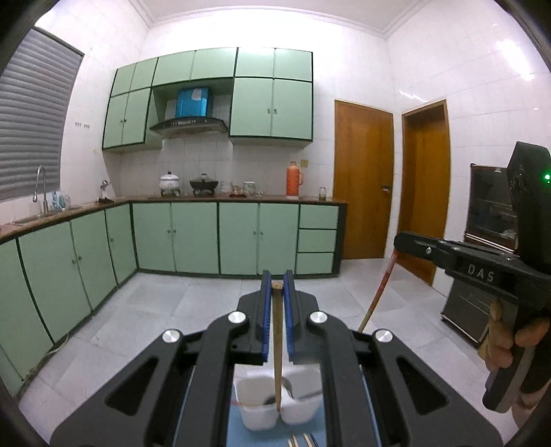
closer: the spot at (257, 175) or the spot at (307, 95): The spot at (307, 95)
closer: the spot at (380, 202) or the spot at (429, 89): The spot at (429, 89)
closer: the spot at (340, 50) or the spot at (435, 303): The spot at (435, 303)
the spot at (359, 135) depth estimate: 2.4 m
estimated 3D distance, the spot at (307, 95) to the spot at (380, 202): 1.6 m
